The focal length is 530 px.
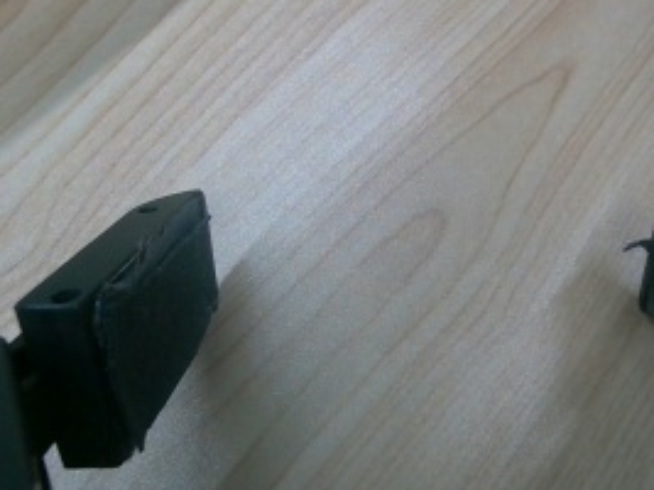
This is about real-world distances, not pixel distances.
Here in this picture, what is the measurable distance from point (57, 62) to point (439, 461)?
4.81 inches

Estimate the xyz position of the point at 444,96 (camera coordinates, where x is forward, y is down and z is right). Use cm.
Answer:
(11.7, -3.3, 2.7)

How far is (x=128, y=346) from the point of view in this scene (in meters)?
0.069

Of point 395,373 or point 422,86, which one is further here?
point 422,86

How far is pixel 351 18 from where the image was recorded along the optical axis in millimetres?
129

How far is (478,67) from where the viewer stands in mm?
119

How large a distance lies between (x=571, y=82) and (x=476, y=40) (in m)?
0.025

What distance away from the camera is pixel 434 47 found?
123mm

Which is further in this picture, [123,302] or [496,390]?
[496,390]

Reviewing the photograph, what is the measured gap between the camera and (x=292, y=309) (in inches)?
4.00

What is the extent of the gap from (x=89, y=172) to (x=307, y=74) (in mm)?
52

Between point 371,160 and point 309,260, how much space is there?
26mm

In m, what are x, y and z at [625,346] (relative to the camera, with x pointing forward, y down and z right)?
(0.092, 0.019, 0.055)

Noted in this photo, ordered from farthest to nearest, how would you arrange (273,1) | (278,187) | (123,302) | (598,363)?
(273,1) > (278,187) > (598,363) > (123,302)

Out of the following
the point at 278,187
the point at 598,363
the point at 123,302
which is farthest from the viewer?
the point at 278,187

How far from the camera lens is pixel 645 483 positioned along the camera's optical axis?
0.272ft

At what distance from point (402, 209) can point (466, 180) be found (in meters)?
0.015

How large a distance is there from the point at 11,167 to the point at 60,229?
0.067 feet

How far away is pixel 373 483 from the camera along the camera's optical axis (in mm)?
88

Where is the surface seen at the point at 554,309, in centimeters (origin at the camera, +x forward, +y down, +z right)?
(9.6, 1.2, 4.3)

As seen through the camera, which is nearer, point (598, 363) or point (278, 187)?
point (598, 363)

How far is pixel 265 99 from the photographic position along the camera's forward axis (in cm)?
12.2

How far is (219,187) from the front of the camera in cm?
11.4
